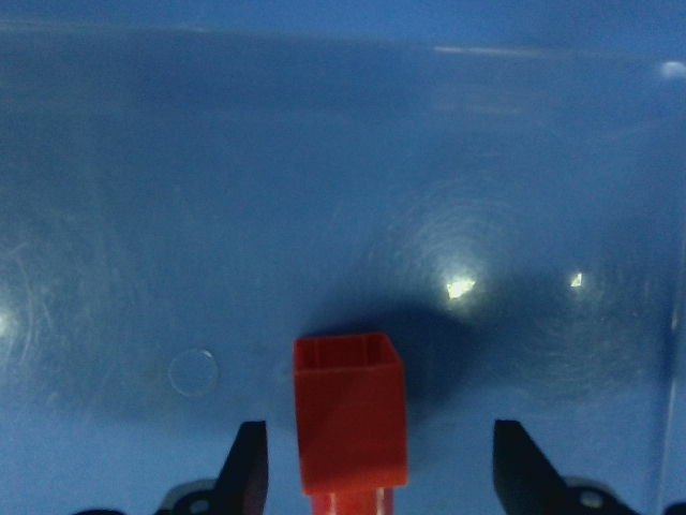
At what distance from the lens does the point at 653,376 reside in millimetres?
182

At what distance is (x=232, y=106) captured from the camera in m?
0.155

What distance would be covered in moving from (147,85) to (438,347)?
0.417ft

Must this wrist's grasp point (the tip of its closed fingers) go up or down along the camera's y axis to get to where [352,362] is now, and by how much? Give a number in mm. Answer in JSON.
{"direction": "up", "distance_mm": 27}

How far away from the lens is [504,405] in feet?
0.583

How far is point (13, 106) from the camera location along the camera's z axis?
149 mm

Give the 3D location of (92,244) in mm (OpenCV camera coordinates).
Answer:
(-81, -4, 157)

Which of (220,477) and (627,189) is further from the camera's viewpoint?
(627,189)

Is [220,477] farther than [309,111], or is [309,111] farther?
[309,111]

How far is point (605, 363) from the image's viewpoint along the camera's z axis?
17.9 centimetres

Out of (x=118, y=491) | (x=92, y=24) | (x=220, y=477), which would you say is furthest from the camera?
(x=118, y=491)

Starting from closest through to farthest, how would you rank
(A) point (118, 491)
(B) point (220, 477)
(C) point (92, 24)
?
(B) point (220, 477)
(C) point (92, 24)
(A) point (118, 491)

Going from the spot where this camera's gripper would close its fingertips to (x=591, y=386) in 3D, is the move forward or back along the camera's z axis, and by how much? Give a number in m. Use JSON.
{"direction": "forward", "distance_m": 0.019}

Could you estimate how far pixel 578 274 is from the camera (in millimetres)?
174

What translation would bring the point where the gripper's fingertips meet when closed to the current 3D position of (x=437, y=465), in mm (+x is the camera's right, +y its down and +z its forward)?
(21, 16, 18)

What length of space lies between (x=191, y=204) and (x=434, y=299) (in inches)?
3.41

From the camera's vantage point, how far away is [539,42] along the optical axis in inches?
6.24

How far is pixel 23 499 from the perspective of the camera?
0.543ft

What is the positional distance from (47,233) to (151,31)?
0.070 meters

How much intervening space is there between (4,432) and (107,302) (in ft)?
0.183

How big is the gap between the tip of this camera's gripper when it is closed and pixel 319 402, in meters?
0.034

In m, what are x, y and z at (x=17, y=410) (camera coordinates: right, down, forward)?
(-0.108, 0.050, 0.161)

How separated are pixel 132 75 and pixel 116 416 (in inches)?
4.33

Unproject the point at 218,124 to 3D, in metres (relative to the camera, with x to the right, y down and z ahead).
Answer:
(-0.041, -0.041, 0.156)

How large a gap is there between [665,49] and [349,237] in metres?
0.120

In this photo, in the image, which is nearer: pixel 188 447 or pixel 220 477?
pixel 220 477

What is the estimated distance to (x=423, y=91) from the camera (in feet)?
0.526
